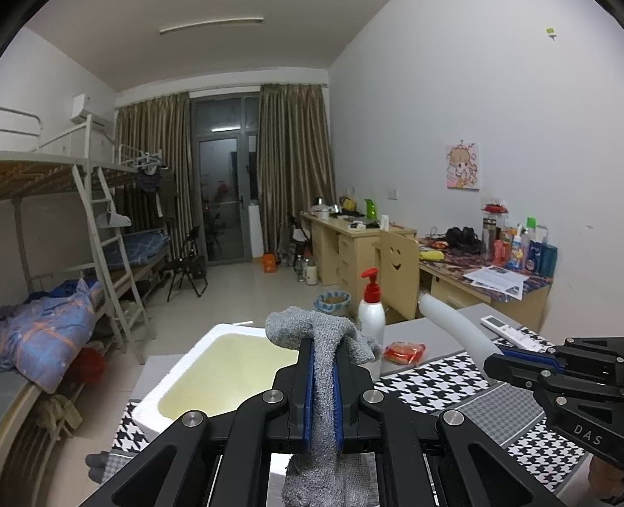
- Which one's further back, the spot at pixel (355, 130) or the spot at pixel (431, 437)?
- the spot at pixel (355, 130)
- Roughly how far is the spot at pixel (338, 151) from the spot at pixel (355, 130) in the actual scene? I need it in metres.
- approx. 0.62 m
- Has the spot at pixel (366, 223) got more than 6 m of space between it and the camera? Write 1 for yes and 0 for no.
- 0
